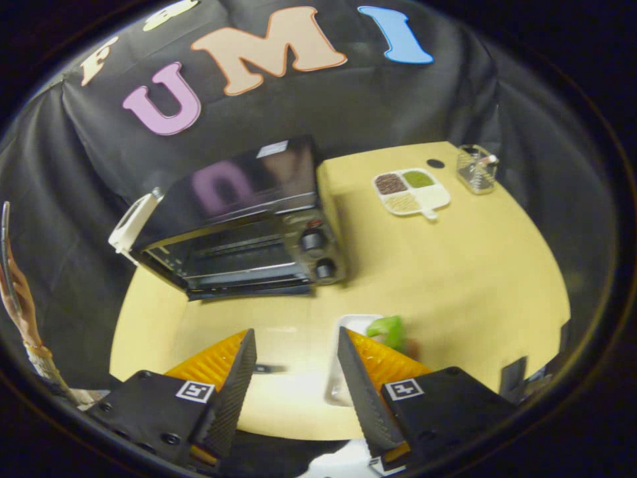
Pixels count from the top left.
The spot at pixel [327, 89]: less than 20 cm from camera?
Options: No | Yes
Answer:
No
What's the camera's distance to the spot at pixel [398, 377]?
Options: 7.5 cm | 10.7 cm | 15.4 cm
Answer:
7.5 cm
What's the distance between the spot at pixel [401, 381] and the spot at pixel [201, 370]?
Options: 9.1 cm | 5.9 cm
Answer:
9.1 cm
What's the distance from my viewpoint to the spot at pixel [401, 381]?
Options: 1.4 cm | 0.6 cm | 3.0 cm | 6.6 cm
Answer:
6.6 cm
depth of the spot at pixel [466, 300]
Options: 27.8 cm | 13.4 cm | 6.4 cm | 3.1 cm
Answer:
27.8 cm
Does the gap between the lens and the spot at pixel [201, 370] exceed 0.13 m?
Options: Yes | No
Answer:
No
